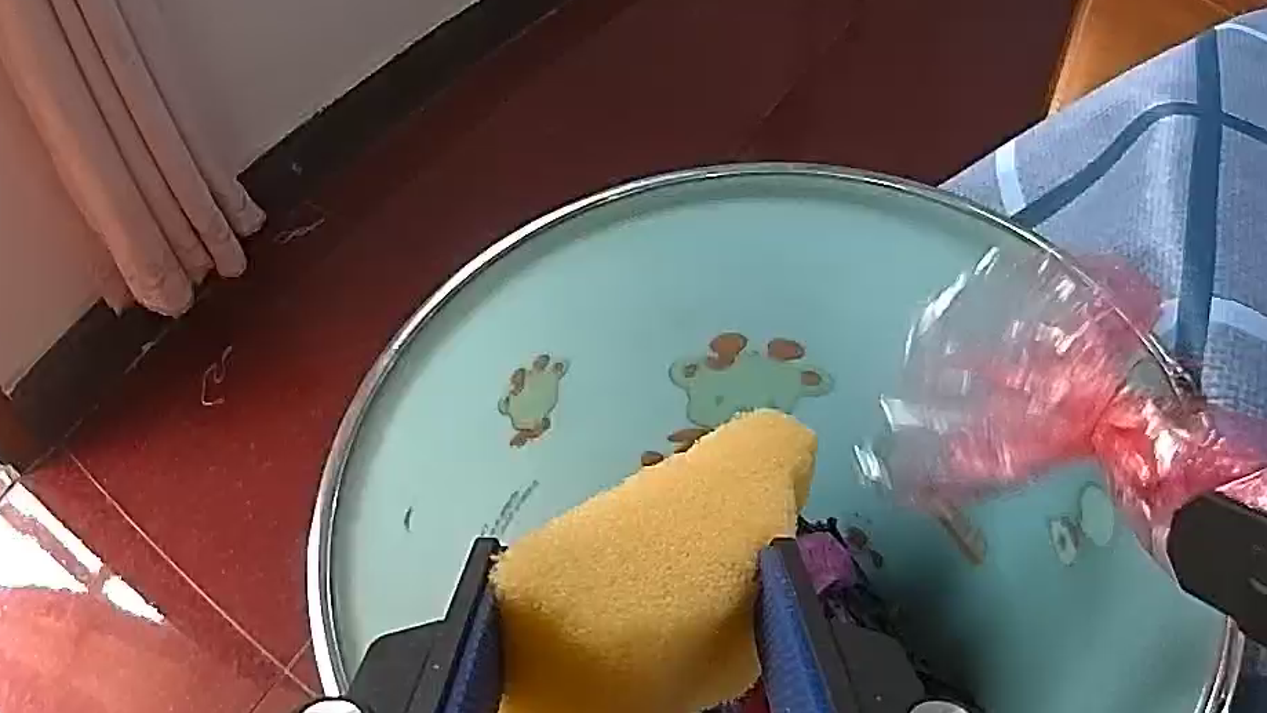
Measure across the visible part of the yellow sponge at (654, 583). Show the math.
Real span ≈ 3.5 cm
Edge pixels: (604, 492), (720, 700)
Span in the image = √((720 − 604)² + (700 − 492)²) = 238 px
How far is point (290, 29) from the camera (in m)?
1.030
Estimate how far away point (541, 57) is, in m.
1.414
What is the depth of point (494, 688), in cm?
10.1
